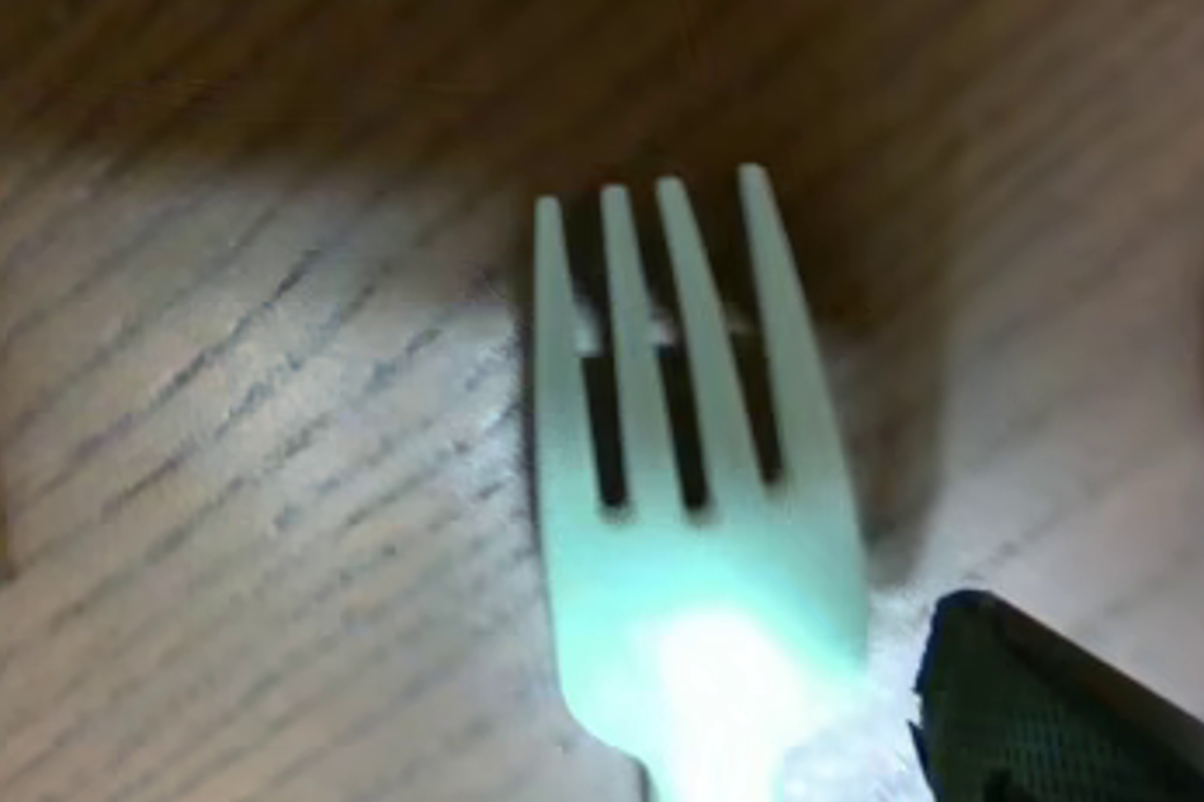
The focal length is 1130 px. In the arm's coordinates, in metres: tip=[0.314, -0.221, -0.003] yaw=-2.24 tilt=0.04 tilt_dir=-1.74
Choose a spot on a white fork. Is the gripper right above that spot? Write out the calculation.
White fork: pixel (692, 543)
Going straight down, the gripper lands at: (436, 598)
Gap right in the image ≈ 0.020 m
Gap up in the image ≈ 0.015 m
Image right, in the arm's axes = (cos(yaw), sin(yaw)) = (cos(-2.24), sin(-2.24)) = (-0.620, -0.784)
Image up, in the arm's axes = (-sin(yaw), cos(yaw)) = (0.784, -0.620)
Move = gap right × image right + gap up × image up = 0.020 × (-0.620, -0.784) + 0.015 × (0.784, -0.620) = (-0.001, -0.025) m
Target = tip + move = (0.314, -0.221) + (-0.001, -0.025) = (0.313, -0.246) m
Distance to move = √((-0.001)² + (-0.025)²) = 0.025 m
Lined up (within 0.02 m)? 0.025 ≥ 0.02, so no
